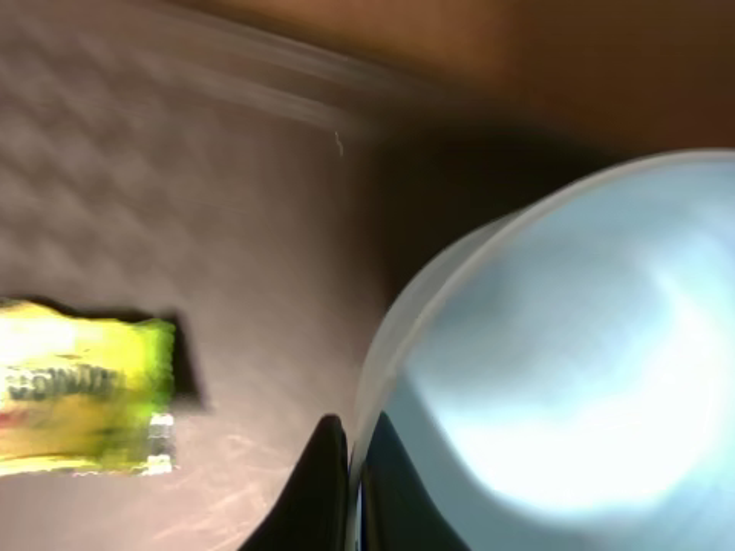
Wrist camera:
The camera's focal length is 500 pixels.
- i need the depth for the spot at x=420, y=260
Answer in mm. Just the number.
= 155
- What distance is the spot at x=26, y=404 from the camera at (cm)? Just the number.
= 14.7
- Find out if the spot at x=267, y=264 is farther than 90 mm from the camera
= Yes.
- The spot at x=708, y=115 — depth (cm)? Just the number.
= 15.7
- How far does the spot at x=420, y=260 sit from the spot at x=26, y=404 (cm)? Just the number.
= 12.9
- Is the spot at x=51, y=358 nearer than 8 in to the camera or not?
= Yes.
